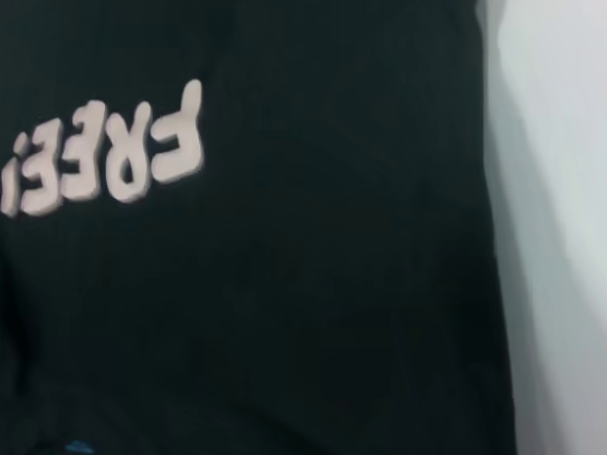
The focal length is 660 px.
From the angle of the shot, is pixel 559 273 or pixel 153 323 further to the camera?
pixel 153 323

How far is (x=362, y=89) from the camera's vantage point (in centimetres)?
27.5

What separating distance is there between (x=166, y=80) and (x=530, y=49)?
188 mm

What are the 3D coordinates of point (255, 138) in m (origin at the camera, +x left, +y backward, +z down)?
(0.022, -0.308, -0.041)

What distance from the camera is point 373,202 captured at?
26.4cm

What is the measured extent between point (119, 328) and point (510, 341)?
19.9cm

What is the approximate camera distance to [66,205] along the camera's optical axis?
386 millimetres

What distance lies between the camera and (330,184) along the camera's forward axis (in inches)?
10.95

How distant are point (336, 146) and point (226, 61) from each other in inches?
3.30

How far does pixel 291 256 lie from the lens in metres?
0.286

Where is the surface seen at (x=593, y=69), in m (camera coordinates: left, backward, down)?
(-0.101, -0.232, -0.055)

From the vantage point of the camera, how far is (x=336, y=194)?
0.904 feet

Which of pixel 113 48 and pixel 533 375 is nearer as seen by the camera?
pixel 533 375

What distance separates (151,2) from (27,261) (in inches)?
6.49

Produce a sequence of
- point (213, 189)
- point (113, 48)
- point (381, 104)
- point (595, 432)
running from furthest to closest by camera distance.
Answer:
point (113, 48)
point (213, 189)
point (381, 104)
point (595, 432)

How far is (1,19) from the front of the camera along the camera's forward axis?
0.471m

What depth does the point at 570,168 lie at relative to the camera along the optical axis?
0.764ft

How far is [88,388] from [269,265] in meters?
0.131

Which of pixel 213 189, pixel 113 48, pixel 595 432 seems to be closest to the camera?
pixel 595 432

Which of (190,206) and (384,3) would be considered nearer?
(384,3)

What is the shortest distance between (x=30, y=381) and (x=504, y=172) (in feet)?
0.944

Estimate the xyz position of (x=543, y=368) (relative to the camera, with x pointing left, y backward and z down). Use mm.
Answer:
(-86, -235, 50)

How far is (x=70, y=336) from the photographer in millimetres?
365
